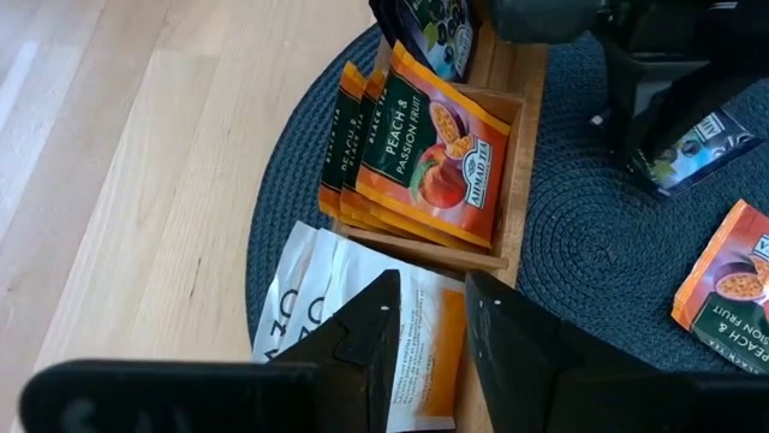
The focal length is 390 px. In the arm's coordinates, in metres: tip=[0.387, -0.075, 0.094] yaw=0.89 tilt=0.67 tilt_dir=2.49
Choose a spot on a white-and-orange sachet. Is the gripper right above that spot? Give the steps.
White-and-orange sachet: at (415, 361)
Spot straight below the gripper: (415, 307)
Offset right in the picture ≈ 0.000 m
Offset up in the picture ≈ -0.021 m
Picture right, in the arm's axes = (cos(yaw), sin(yaw)) = (cos(0.89), sin(0.89)) = (0.629, 0.777)
Picture up, in the arm's axes = (-sin(yaw), cos(yaw)) = (-0.777, 0.629)
Move = offset right × picture right + offset up × picture up = 0.000 × (0.629, 0.777) + (-0.021) × (-0.777, 0.629) = (0.016, -0.013) m
New position = tip + move = (0.387, -0.075) + (0.016, -0.013) = (0.403, -0.088) m
Distance to move = √(0.016² + (-0.013)²) = 0.021 m
Lined up (within 0.02 m)? 0.021 ≥ 0.02, so no
